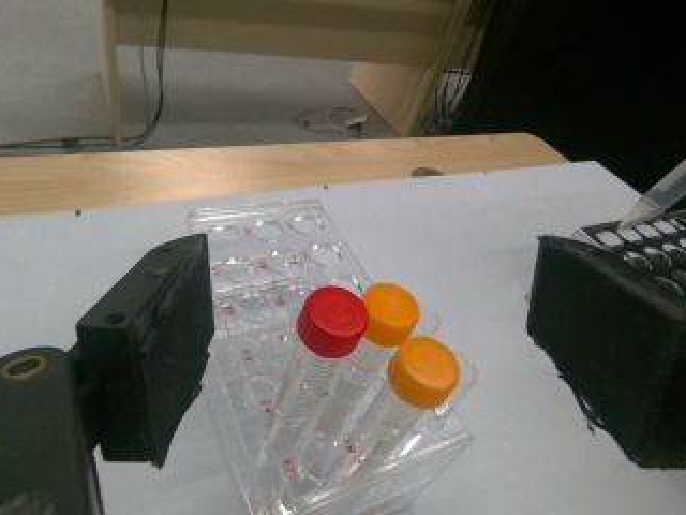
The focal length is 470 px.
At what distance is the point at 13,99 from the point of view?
5.146 ft

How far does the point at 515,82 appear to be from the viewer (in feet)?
4.68

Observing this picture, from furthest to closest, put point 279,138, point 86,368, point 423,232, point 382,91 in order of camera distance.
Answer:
point 382,91 → point 279,138 → point 423,232 → point 86,368

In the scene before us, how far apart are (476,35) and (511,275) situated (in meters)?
1.61

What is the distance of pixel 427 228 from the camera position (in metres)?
0.41

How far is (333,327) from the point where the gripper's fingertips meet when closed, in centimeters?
3.4

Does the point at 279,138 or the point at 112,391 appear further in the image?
the point at 279,138

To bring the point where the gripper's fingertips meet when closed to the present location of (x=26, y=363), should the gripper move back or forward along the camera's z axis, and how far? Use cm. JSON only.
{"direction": "back", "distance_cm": 5.0}

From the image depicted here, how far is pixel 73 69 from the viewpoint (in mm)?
1819

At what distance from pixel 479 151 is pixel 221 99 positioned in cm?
159.3

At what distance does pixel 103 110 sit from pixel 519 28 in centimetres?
142.2

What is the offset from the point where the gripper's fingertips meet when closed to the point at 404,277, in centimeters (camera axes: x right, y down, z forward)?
(4.1, 1.4, 24.5)

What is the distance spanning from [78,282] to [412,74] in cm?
185.2

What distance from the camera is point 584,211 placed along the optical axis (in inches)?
19.94

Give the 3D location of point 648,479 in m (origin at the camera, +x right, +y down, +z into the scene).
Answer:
(0.182, 0.132, 0.283)

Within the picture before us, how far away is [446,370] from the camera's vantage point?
0.15 metres

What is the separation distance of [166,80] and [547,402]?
2.04 metres

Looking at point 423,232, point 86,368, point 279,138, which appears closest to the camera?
point 86,368

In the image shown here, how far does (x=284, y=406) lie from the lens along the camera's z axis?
174mm

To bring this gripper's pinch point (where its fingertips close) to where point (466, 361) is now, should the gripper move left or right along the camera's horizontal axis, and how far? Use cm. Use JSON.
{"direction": "right", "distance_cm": 7.6}

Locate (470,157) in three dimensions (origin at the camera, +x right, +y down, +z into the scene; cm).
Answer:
(15.6, -12.3, 58.0)

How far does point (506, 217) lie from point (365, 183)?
0.14 metres

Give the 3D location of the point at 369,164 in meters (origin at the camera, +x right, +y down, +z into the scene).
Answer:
(0.029, -0.101, 0.508)

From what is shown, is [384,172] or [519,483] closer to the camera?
[519,483]

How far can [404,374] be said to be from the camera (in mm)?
144

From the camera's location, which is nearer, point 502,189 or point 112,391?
point 112,391

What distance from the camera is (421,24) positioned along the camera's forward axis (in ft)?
5.43
